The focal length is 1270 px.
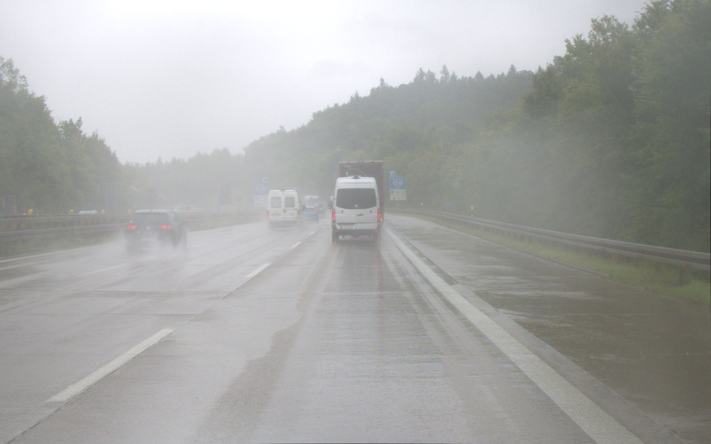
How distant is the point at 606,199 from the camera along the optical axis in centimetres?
5454

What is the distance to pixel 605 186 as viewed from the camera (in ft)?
174

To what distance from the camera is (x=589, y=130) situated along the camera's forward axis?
2323 inches

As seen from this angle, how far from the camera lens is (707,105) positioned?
3715cm

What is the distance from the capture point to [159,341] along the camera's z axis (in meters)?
14.3

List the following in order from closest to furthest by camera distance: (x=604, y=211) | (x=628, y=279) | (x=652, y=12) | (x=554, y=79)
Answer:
(x=628, y=279) → (x=652, y=12) → (x=604, y=211) → (x=554, y=79)

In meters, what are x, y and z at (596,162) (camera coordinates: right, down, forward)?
(10.35, -2.34, 53.94)

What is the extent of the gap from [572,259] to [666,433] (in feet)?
83.7

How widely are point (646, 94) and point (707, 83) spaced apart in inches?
358

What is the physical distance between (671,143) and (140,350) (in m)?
29.2

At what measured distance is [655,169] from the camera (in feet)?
146

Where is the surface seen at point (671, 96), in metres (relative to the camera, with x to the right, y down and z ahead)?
(9.35, -3.52, 37.19)

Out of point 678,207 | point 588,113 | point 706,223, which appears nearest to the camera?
point 706,223

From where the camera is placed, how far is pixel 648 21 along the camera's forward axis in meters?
49.7

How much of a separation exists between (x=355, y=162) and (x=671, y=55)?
36.4 metres

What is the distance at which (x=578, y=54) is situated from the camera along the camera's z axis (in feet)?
236

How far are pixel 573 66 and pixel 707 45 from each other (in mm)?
35435

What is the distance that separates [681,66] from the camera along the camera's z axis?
119 ft

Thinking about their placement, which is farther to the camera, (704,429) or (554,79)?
(554,79)

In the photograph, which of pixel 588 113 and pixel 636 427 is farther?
pixel 588 113

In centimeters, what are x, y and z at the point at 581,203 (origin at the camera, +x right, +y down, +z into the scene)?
(974, -60, 5413)

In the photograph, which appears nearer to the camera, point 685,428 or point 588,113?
point 685,428

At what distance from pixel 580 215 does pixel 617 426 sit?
50.6 metres
